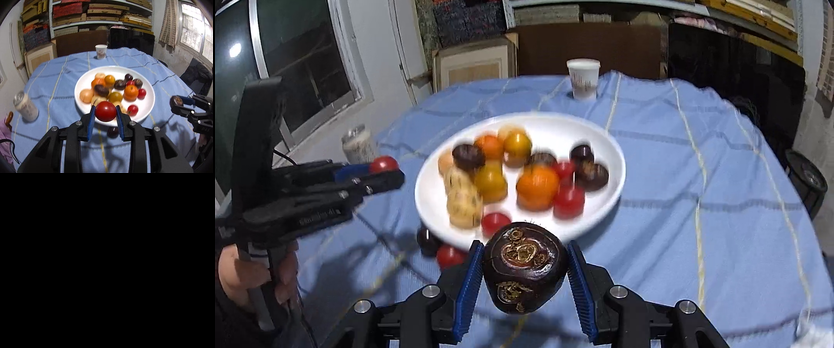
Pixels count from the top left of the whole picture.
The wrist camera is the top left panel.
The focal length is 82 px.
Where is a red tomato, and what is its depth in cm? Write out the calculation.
Position in the image: (105, 111)
Endpoints: (105, 100), (105, 122)
Apparent size = 122 - 100 = 22 px
Physical size ≈ 3.0 cm
Depth = focal length × physical size / apparent size = 82 × 3.0 / 22 = 11.2 cm
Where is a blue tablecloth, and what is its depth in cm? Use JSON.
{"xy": [53, 93], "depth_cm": 26.7}
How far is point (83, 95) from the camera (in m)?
0.218
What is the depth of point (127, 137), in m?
0.063
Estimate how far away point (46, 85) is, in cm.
29.6
